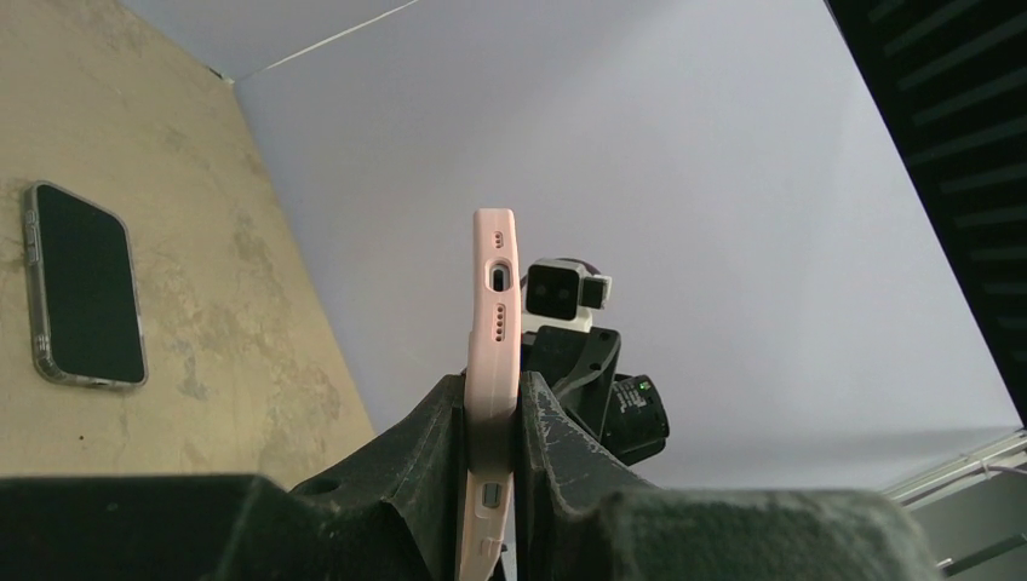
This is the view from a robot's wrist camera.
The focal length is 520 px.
<question>How far is the phone at (84, 303) from me, looking through this camera? [cm] Number only.</question>
<answer>35.2</answer>
<question>To grasp the phone at (84, 303), what opening width is needed? [cm] Number only.</question>
<answer>7.3</answer>
